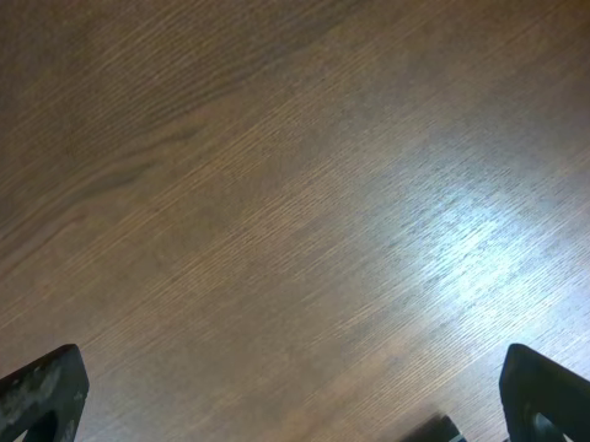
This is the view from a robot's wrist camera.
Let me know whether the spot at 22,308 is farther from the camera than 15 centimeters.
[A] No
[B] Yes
B
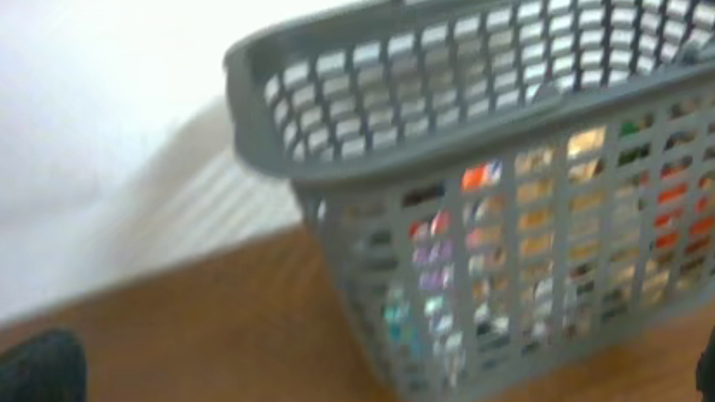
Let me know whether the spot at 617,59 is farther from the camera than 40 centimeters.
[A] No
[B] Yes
B
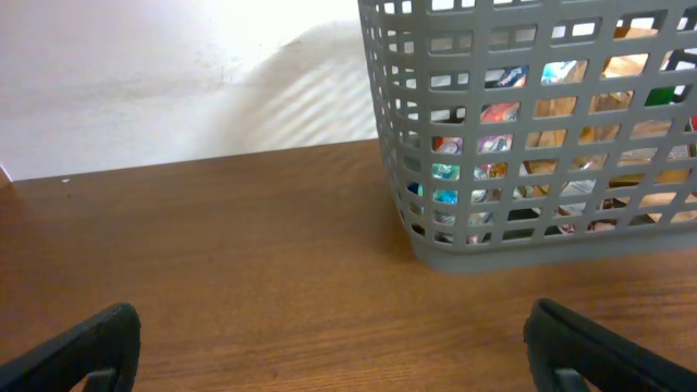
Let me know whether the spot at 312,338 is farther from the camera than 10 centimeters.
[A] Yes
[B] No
A
